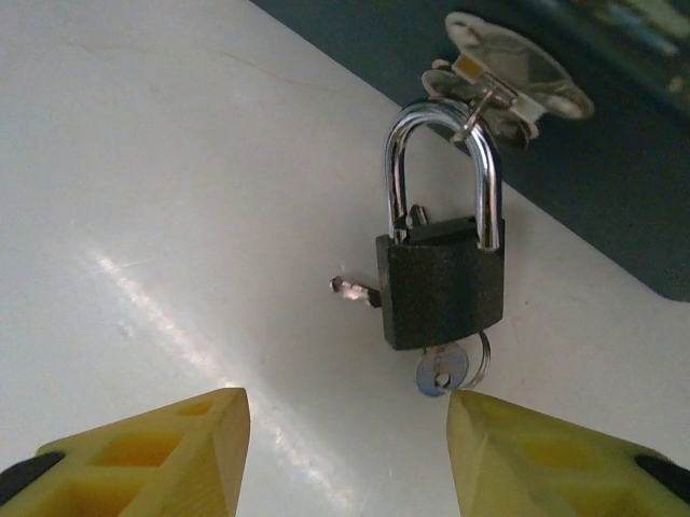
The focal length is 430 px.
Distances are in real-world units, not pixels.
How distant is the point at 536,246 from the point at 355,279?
0.172 ft

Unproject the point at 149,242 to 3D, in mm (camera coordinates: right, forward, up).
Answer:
(-59, 128, 5)

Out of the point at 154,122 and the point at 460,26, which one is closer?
the point at 460,26

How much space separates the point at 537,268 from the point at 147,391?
123 mm

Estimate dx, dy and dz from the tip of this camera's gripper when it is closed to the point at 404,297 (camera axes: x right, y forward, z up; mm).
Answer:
(13, 6, 24)

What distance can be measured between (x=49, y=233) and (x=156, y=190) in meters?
0.038

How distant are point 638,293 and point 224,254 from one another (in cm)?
12.0

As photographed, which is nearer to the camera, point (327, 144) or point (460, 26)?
point (460, 26)

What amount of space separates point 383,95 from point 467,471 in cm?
9.6

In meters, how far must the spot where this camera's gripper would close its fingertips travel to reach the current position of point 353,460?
0.044

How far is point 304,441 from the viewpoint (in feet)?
0.424

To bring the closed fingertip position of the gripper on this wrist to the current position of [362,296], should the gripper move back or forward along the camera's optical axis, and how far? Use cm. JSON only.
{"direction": "forward", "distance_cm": 3.0}

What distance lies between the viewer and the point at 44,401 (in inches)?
5.29

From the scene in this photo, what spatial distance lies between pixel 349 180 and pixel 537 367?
77 millimetres

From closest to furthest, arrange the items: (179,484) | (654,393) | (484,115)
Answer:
(179,484) < (484,115) < (654,393)

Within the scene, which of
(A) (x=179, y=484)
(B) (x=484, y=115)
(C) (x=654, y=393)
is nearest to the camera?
(A) (x=179, y=484)

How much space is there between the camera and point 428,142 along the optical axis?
12.0cm

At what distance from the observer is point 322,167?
12.2cm

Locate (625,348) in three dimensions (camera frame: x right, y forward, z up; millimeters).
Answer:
(81, 120, -26)

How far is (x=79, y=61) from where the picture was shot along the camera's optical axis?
0.410ft

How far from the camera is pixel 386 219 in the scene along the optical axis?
12.2 cm

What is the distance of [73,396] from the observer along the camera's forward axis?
134 mm

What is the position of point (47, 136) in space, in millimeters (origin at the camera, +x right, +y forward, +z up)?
(-90, 128, 37)

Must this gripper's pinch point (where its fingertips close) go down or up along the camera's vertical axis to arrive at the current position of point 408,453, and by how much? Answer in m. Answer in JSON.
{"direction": "down", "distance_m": 0.025}

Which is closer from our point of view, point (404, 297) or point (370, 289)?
point (404, 297)

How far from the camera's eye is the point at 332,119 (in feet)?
0.398

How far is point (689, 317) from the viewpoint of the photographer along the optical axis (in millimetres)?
118
